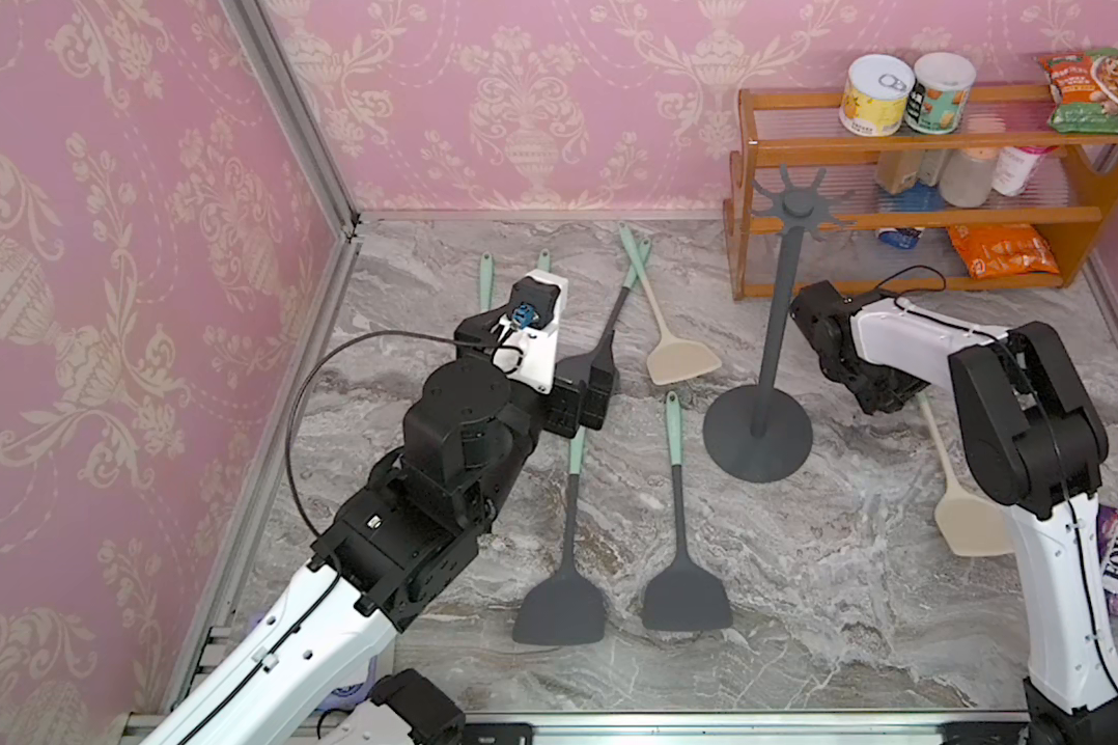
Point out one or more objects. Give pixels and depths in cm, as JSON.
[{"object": "mint grey ladle", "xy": [565, 607], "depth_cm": 85.5}, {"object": "mint grey solid spatula", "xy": [690, 596], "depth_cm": 83.5}, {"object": "white pink bottle", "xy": [1016, 163], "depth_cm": 98.5}, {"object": "pink lid white jar", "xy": [968, 176], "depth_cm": 101.0}, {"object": "yellow pineapple can", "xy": [873, 104], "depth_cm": 87.7}]
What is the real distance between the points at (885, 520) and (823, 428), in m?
0.13
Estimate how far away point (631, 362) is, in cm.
105.4
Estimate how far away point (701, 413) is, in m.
1.01
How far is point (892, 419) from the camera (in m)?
1.00
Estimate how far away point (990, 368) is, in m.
0.61
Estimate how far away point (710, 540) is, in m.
0.90
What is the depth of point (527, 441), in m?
0.59
